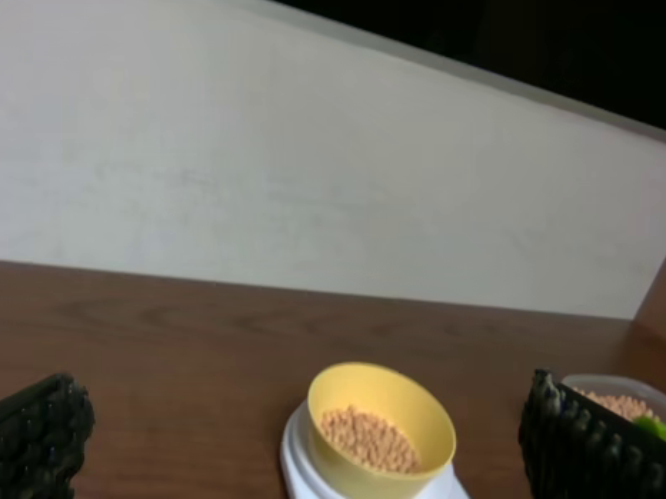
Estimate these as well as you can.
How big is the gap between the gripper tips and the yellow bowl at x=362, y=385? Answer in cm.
33.2 cm.

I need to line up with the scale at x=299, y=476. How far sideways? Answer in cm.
0.8 cm left.

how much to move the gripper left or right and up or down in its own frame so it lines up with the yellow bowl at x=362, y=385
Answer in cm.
4.6 cm right, then 22.2 cm down.

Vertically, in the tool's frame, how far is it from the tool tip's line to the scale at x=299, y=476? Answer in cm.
24.7 cm down.

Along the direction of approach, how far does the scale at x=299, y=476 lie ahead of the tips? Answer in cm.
17.0 cm.

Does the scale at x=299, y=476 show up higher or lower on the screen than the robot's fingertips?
Lower.

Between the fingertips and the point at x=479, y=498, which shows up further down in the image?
The point at x=479, y=498.

